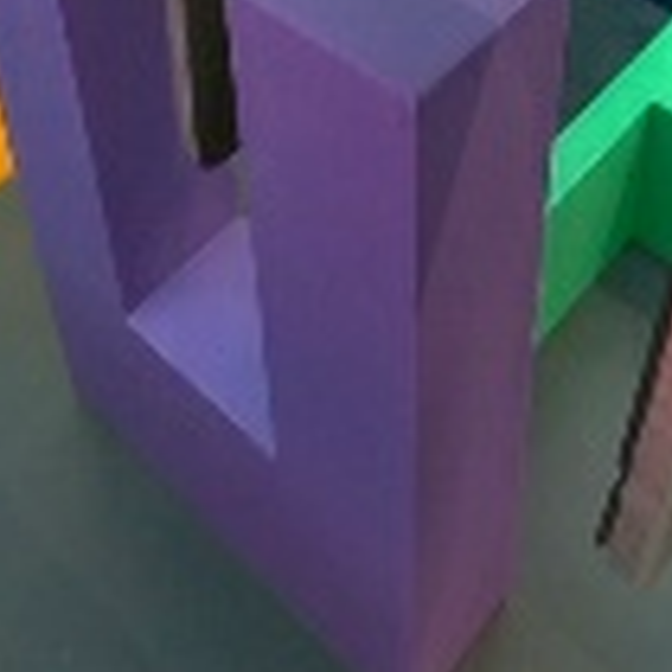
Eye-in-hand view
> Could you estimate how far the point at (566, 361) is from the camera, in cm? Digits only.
23
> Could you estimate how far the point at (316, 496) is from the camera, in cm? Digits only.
16
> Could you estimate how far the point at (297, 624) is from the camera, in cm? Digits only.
19
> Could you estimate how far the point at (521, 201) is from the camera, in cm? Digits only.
14
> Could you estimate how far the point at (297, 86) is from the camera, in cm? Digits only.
12
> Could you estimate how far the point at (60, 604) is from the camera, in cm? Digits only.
20
